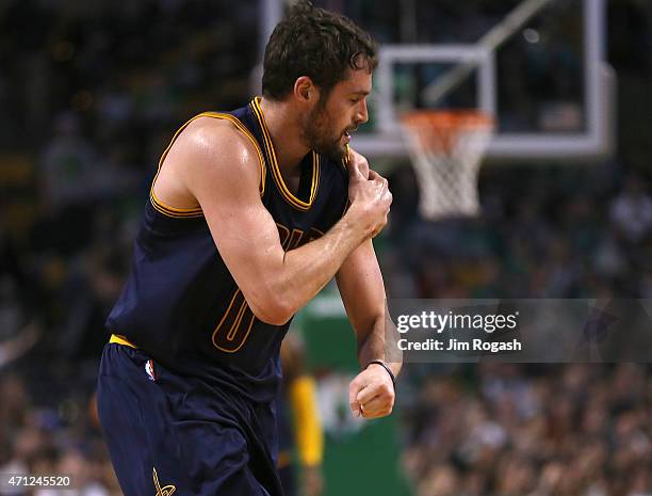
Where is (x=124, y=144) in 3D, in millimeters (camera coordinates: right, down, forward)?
(-2322, -1189, 26328)

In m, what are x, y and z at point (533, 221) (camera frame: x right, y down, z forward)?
(2.29, -0.29, 25.34)

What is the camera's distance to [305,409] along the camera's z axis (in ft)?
43.9

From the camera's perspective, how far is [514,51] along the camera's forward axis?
15.5 m

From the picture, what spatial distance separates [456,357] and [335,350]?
4697 mm

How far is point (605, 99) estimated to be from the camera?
15.5m

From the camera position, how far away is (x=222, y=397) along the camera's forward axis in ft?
21.4

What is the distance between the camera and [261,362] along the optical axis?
22.4 feet

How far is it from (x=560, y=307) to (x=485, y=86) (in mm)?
3418

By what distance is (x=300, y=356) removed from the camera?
1350 centimetres

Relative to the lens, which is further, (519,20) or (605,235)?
(605,235)

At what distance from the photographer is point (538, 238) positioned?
25000 millimetres

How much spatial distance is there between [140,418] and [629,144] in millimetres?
20661

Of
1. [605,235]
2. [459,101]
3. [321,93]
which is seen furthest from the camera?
[605,235]

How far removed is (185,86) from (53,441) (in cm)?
1072

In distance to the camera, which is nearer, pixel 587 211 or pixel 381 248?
pixel 381 248

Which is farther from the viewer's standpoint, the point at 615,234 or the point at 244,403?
the point at 615,234

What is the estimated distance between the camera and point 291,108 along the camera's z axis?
6621 millimetres

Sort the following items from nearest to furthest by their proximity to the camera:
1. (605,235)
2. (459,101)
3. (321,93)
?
1. (321,93)
2. (459,101)
3. (605,235)

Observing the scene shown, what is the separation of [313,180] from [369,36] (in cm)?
47

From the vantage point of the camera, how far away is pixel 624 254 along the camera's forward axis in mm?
24828

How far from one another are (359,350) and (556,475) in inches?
449

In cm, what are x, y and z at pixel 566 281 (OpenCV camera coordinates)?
(246, 34, 2347)
